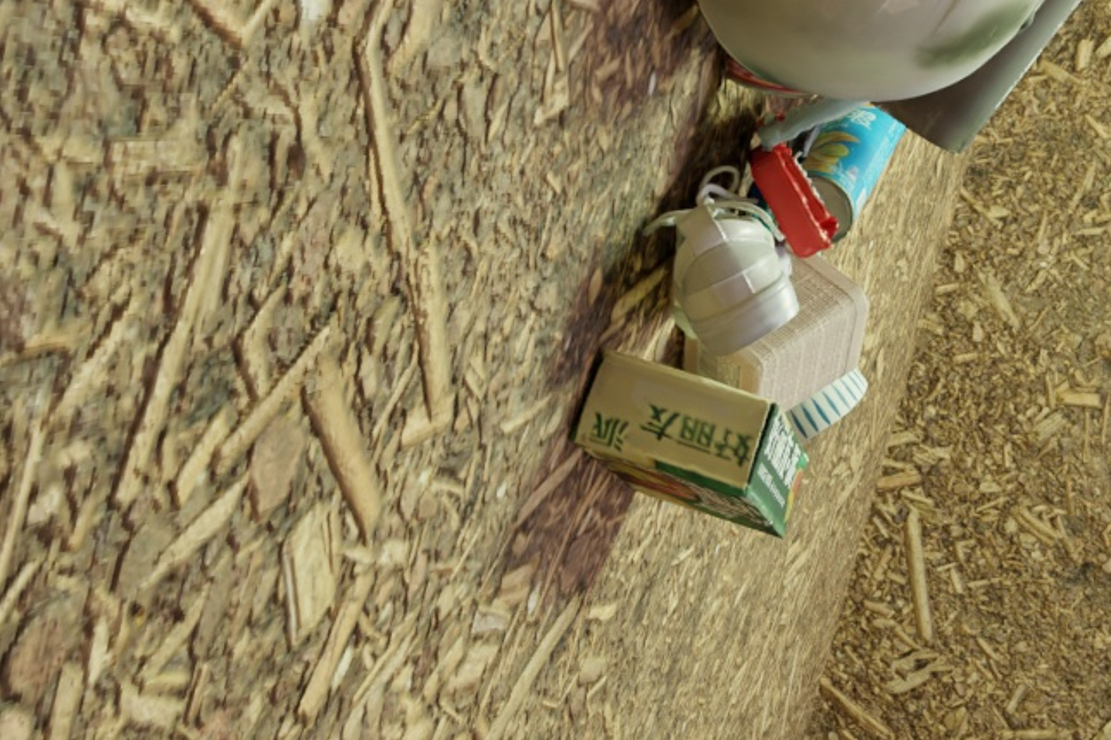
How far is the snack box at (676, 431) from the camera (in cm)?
103.7
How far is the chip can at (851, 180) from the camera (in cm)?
139.8
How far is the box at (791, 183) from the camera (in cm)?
109.7
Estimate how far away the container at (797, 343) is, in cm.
116.3
